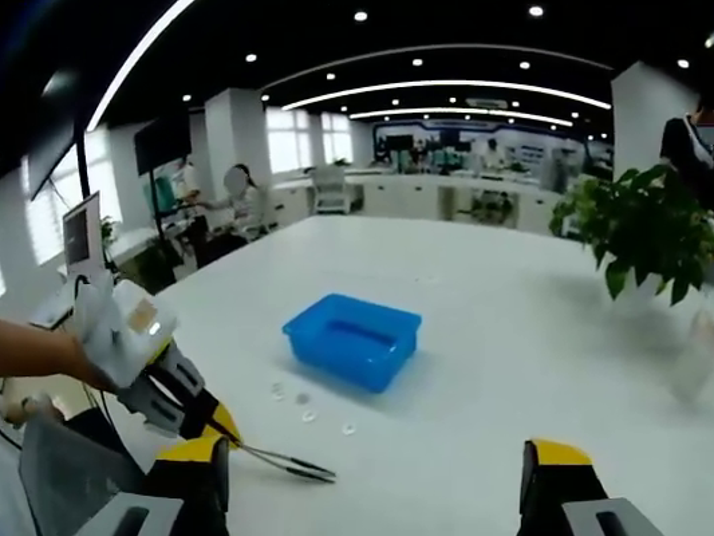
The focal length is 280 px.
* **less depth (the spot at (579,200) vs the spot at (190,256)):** the spot at (579,200)
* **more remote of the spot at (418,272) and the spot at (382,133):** the spot at (382,133)
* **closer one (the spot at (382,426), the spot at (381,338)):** the spot at (382,426)
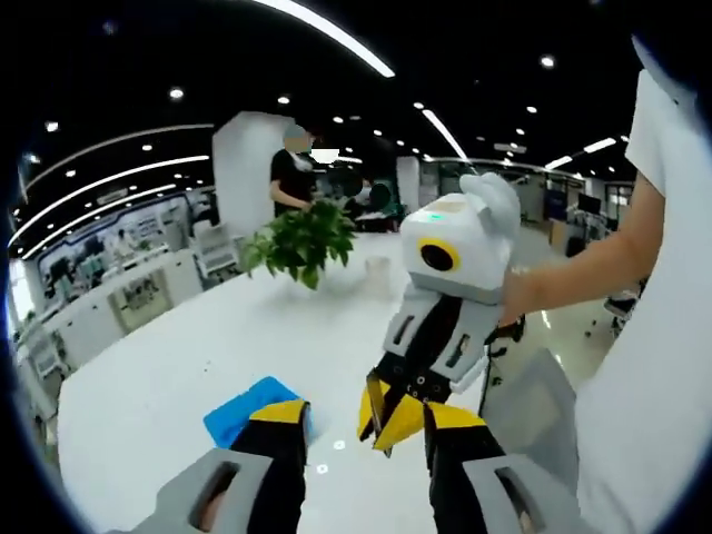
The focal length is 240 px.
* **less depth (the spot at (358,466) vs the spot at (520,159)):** the spot at (358,466)
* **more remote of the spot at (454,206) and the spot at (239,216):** the spot at (239,216)
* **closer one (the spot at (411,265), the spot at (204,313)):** the spot at (411,265)
